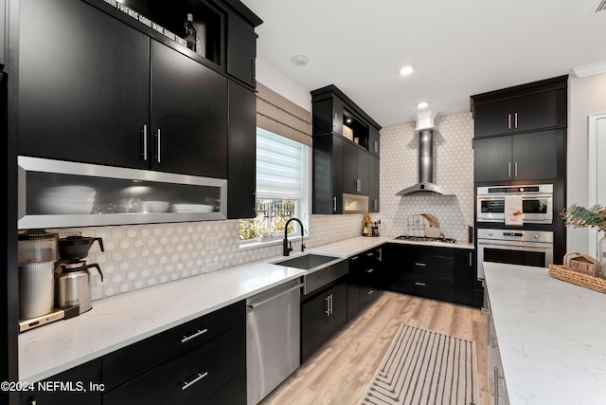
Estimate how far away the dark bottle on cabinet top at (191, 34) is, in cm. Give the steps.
Endpoints: (189, 13), (191, 50)
True span: about 23.6 cm
Span in pixels = sqrt((191 - 189)^2 + (50 - 13)^2) = 37 px
Focal length: about 250 px
Depth = focal length * true span / span in pixels = 250 * 23.6 / 37 = 159.5 cm
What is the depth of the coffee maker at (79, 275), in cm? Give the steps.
Endpoints: (79, 235), (78, 313)
True span: about 38.3 cm
Span in pixels = sqrt((79 - 78)^2 + (313 - 235)^2) = 78 px
Depth = focal length * true span / span in pixels = 250 * 38.3 / 78 = 122.8 cm
